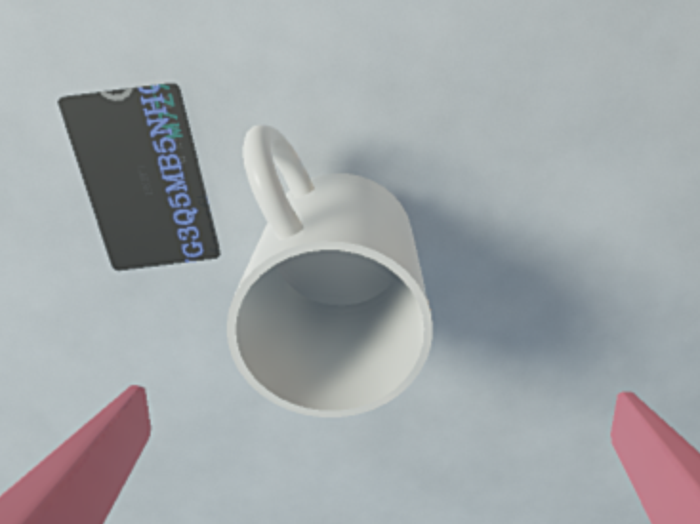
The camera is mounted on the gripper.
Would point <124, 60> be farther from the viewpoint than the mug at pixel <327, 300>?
No.
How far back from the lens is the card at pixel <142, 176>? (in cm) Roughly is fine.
25 cm.
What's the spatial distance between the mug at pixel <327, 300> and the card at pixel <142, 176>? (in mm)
106 mm.
